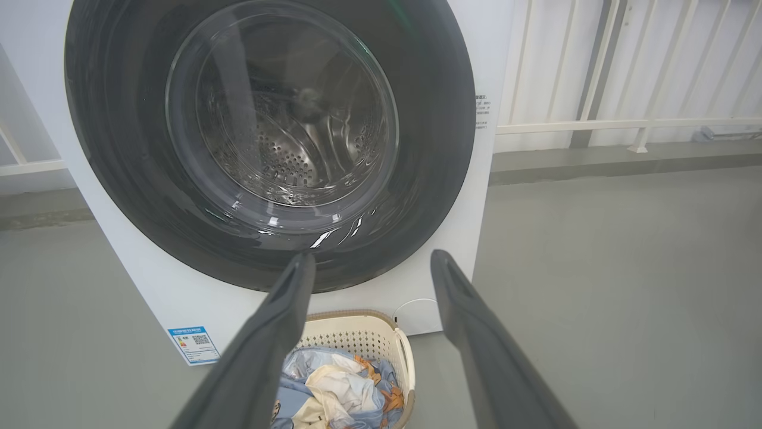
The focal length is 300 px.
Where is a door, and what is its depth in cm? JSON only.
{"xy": [440, 148], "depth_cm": 37.6}
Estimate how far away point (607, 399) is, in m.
0.50
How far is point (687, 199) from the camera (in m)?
1.10
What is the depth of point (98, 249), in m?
0.96
